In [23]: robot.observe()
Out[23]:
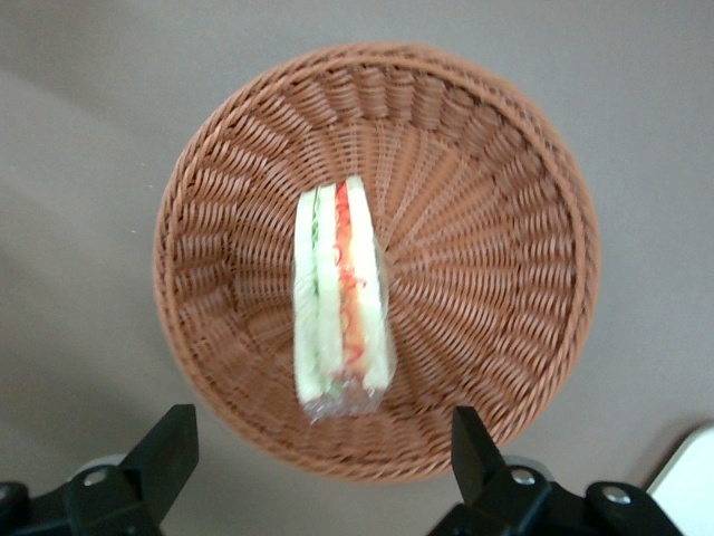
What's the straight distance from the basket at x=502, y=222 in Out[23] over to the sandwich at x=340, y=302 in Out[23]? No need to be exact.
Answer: 0.15 m.
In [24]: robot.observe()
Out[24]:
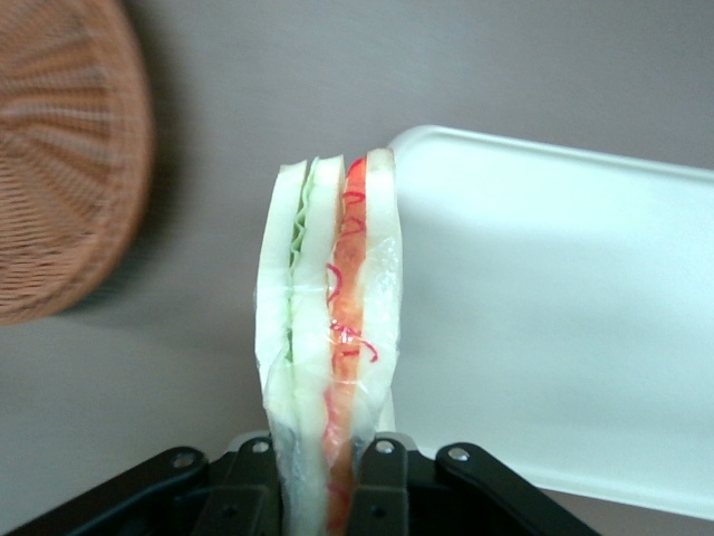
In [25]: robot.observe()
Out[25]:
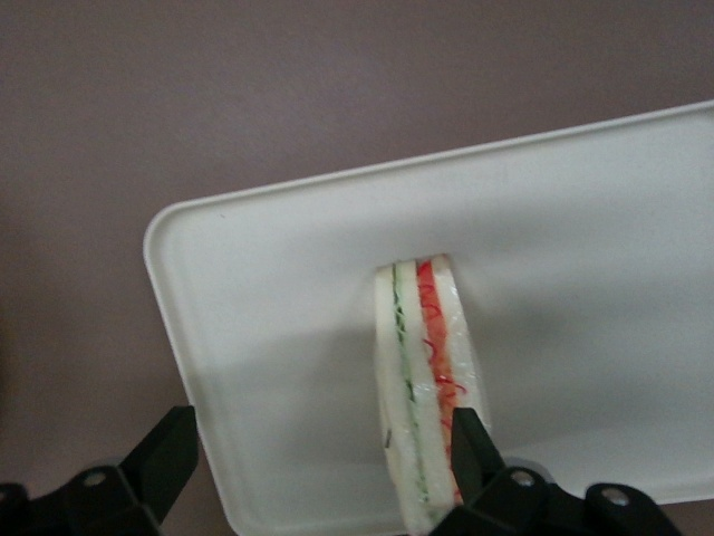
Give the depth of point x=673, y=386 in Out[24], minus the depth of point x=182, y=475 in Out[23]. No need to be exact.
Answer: 0.19 m.
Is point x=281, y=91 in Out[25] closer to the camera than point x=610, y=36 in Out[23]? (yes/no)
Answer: Yes.
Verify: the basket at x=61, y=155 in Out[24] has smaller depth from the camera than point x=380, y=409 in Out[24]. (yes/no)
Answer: No.
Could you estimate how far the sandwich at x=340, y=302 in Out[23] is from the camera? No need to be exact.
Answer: 0.23 m.
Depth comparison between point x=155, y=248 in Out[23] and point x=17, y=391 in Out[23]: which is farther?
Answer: Point x=17, y=391 in Out[23].
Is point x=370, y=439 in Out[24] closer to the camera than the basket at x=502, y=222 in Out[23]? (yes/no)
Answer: Yes.
